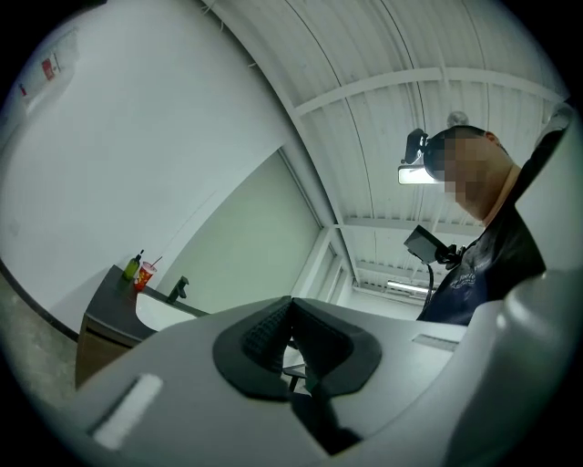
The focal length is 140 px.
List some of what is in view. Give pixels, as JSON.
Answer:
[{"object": "cabinet", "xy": [96, 342]}]

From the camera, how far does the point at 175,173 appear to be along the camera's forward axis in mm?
659

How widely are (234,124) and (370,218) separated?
2174 millimetres

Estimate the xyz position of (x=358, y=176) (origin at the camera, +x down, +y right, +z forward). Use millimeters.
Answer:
(-697, 875, 1579)

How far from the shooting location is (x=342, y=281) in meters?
3.309

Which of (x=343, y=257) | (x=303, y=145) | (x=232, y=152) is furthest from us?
(x=343, y=257)

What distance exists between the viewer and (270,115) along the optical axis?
3.682 ft

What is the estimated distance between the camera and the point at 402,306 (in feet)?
10.142

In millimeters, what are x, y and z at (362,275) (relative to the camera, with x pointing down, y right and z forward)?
(1302, 2159, 3729)

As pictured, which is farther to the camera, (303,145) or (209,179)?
(303,145)

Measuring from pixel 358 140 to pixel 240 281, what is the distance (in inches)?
74.23

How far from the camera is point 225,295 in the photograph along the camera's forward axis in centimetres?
112.8

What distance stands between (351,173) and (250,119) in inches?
51.37

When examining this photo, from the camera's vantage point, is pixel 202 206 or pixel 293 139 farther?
pixel 293 139

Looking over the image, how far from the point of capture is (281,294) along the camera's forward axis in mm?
1708

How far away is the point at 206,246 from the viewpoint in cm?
98.4

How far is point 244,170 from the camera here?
102.6cm

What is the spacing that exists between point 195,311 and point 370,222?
238.8 cm
